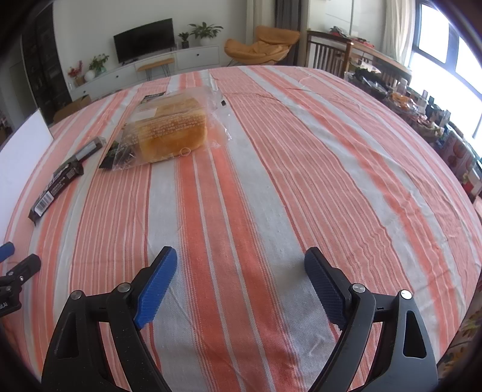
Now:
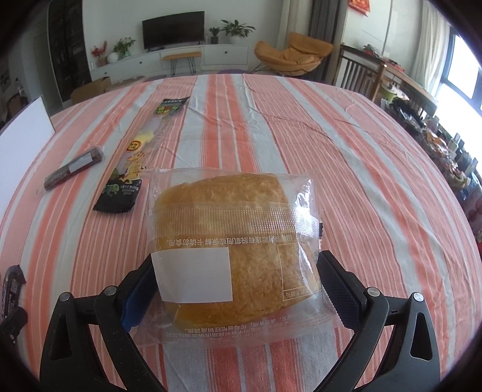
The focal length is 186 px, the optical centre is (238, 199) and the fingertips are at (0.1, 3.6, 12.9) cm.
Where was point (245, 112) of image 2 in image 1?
[210, 94]
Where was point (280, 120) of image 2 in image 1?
[237, 94]
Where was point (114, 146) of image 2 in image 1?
[110, 133]
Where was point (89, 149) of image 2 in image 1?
[90, 140]
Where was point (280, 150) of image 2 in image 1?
[235, 112]
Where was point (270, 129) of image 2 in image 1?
[228, 101]
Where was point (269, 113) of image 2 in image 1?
[228, 92]
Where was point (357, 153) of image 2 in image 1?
[304, 106]
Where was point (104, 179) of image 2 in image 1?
[105, 153]
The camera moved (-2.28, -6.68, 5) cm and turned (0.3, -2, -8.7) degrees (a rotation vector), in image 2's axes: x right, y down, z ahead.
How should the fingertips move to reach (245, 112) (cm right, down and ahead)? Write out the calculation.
Same point in image 1: (210, 94)
Lens distortion: too large to triangulate
Depth by eye ~ 24.1 cm
Right of the camera ~ 1.1 cm
Down from the camera ~ -12.1 cm
From the fingertips = (right, down, depth) - fingertips = (1.1, -12.1, 24.1) - (0.1, 3.6, 12.9) = (1.0, -15.7, 11.2) cm
If I closed now, would that point be between the fingertips? no
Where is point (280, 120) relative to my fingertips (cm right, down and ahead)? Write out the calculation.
Same point in image 1: (237, 94)
Lens distortion: too large to triangulate
Depth by eye ~ 23.3 cm
Right of the camera ~ 5.8 cm
Down from the camera ~ -10.7 cm
From the fingertips = (right, down, depth) - fingertips = (5.8, -10.7, 23.3) - (0.1, 3.6, 12.9) = (5.7, -14.3, 10.4) cm
If I closed now, would that point be between the fingertips? no
